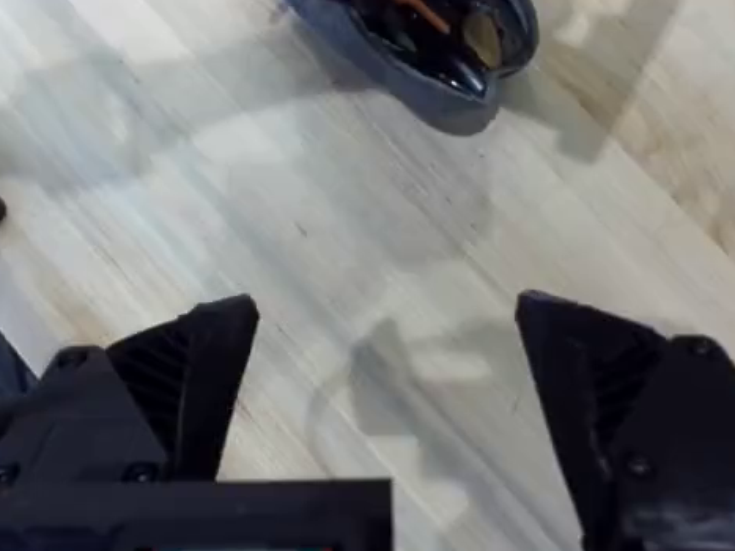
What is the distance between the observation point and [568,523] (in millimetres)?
406

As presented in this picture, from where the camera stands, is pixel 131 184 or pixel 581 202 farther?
pixel 131 184

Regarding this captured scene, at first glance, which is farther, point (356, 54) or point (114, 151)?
point (114, 151)

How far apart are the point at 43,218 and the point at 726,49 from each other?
53.0 centimetres

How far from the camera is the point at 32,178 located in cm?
47.2

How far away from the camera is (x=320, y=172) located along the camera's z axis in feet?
1.434

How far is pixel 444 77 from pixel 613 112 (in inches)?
4.98

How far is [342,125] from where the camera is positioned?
43.5cm

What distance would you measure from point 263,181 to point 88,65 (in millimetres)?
176

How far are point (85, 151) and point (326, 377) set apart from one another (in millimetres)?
264

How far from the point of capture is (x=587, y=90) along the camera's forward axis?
40.8 centimetres

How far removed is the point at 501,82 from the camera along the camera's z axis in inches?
16.43

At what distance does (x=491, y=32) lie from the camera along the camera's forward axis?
1.281 feet

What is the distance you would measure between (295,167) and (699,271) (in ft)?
0.987

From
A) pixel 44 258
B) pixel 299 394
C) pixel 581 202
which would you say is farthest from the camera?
pixel 44 258

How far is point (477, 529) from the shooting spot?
0.415 metres

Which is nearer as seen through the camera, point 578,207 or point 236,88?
point 578,207

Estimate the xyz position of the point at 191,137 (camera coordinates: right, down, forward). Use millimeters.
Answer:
(-138, -108, 453)

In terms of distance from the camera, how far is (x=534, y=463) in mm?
410

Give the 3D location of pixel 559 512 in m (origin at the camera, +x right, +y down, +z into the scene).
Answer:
(0.136, 0.168, 0.407)

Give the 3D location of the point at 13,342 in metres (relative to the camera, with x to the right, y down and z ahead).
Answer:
(-0.285, 0.054, 0.471)

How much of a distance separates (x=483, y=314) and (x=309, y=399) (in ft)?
0.476

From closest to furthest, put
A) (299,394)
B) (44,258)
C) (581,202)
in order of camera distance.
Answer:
(581,202) < (299,394) < (44,258)
